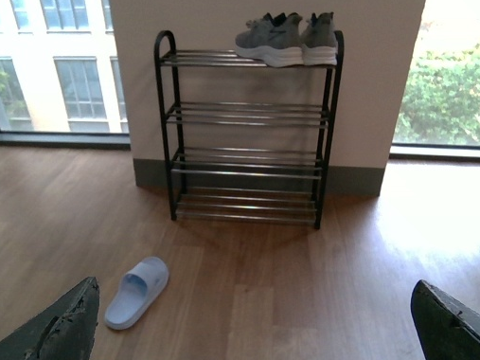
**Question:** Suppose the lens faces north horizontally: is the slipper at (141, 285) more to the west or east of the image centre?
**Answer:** west

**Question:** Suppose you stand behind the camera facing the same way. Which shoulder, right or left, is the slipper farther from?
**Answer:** right

